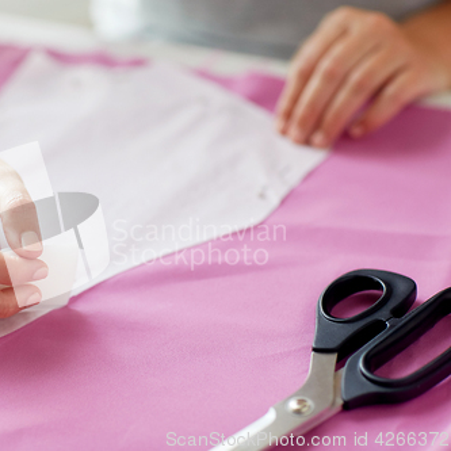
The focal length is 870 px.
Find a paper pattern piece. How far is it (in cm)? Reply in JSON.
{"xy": [96, 153], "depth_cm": 63.6}
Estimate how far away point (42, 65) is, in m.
0.738
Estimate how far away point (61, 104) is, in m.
0.690
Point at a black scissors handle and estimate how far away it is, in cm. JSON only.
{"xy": [364, 320], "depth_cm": 48.2}
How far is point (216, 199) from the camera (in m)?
0.598
